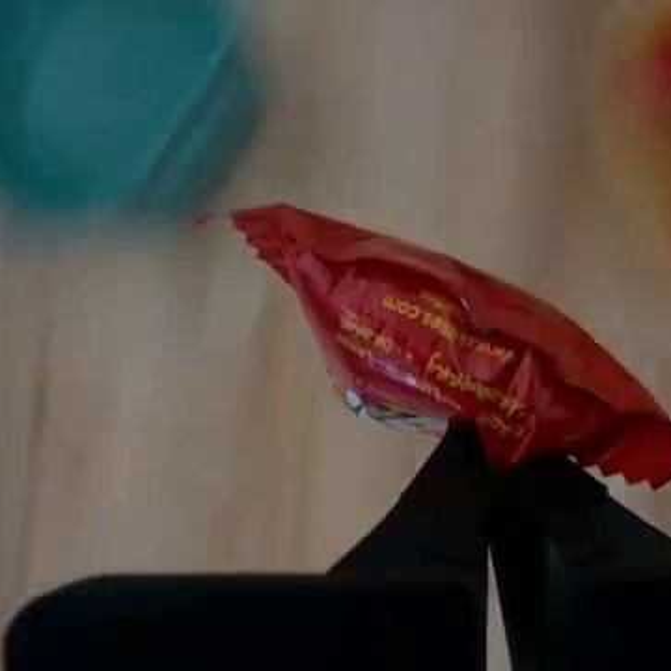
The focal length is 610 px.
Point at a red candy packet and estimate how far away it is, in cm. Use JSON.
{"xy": [446, 345], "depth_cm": 9.3}
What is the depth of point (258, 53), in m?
0.227
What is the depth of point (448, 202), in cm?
22.1
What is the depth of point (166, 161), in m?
0.184
